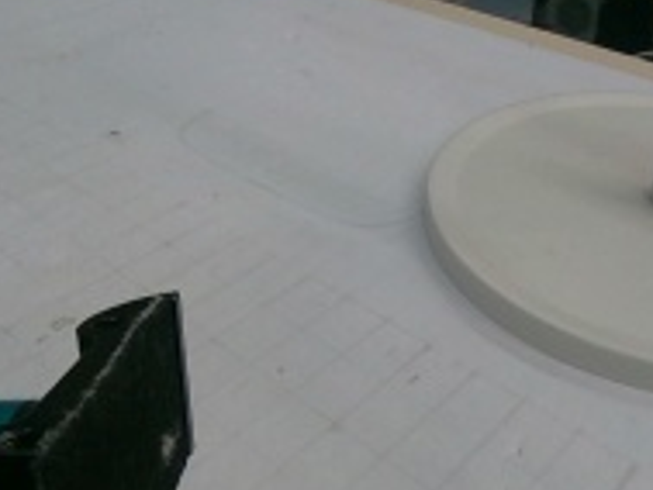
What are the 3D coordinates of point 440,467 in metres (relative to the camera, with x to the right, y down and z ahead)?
(0.034, 0.066, 0.216)

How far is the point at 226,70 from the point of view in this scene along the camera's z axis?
1.503ft

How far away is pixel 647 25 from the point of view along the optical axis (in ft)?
5.454

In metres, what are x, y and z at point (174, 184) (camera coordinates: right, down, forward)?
(-0.069, -0.027, 0.352)

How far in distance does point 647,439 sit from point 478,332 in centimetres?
6.8

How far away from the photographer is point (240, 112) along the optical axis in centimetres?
41.2

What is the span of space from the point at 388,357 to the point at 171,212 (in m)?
0.130

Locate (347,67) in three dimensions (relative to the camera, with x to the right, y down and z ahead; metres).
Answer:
(0.013, -0.105, 0.458)

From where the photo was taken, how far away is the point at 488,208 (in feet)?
1.006

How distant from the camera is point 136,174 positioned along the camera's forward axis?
1.183ft

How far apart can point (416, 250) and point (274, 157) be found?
0.331 feet

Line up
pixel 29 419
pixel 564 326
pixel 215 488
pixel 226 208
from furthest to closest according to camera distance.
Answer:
pixel 226 208 > pixel 564 326 > pixel 215 488 > pixel 29 419

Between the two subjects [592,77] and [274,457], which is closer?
[274,457]

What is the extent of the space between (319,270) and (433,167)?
3.05 inches

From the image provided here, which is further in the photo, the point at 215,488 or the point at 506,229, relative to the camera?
the point at 506,229

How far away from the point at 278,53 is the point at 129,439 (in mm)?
418

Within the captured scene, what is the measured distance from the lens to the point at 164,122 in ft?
1.325

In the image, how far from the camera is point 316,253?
305 mm

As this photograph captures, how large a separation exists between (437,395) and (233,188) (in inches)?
6.02

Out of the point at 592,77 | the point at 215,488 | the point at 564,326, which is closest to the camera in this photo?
the point at 215,488

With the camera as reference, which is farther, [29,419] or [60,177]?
[60,177]

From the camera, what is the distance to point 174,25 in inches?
20.45

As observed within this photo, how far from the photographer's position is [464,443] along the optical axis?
0.223m
